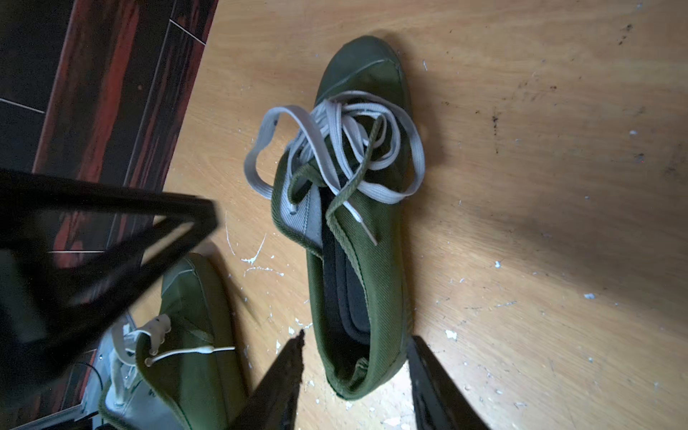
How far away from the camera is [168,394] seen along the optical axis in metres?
0.233

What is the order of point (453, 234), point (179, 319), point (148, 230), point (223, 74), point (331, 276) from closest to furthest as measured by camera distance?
point (148, 230)
point (331, 276)
point (453, 234)
point (179, 319)
point (223, 74)

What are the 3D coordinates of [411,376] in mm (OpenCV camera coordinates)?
(23, 54, 85)

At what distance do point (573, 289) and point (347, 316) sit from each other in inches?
5.27

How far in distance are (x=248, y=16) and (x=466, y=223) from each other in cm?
43.1

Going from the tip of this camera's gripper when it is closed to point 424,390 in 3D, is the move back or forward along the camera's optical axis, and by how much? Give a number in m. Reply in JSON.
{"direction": "back", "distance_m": 0.026}

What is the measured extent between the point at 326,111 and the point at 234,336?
0.940 feet

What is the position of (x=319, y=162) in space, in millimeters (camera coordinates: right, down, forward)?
(-14, -25, 130)

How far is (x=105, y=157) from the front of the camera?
1.554 feet

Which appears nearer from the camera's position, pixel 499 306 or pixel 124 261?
pixel 124 261

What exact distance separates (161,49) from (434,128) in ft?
1.855

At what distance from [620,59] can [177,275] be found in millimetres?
451

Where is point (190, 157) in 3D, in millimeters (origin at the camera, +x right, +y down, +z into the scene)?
(-276, -93, 427)

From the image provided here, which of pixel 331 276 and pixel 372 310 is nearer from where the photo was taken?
pixel 372 310

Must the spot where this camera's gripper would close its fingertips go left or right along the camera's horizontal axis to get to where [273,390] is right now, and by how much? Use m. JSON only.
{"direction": "left", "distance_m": 0.023}

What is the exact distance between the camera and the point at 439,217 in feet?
0.606

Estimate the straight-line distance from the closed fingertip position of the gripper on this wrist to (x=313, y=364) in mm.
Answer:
163

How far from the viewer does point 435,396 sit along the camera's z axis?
0.063m

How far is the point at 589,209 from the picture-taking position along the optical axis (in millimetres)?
140

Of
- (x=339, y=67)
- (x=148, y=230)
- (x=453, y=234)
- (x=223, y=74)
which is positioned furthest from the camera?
(x=223, y=74)

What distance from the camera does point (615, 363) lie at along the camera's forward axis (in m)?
0.127

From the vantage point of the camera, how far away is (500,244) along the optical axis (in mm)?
162

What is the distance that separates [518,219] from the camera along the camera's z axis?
15.8cm

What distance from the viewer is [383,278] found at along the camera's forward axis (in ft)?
0.428

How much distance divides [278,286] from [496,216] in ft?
0.719

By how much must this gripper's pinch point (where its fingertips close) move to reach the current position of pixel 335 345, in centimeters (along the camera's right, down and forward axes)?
(-0.7, 2.9, 6.0)

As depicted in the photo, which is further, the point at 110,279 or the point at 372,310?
the point at 372,310
